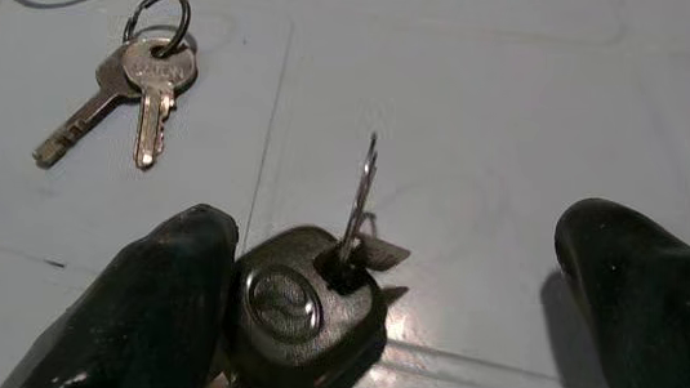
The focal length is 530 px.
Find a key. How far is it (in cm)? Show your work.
Pixel: (115, 88)
Edge pixels: (33, 157), (126, 75)
Size in the image = √((126 − 33)² + (157 − 75)²) = 124 px
Actual size ≈ 3.5 cm
Depth = focal length × actual size / size in the image = 530 × 3.5 / 124 = 15.0 cm
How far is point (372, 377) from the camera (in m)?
0.11
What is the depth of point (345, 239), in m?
0.12
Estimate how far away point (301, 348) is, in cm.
9.8
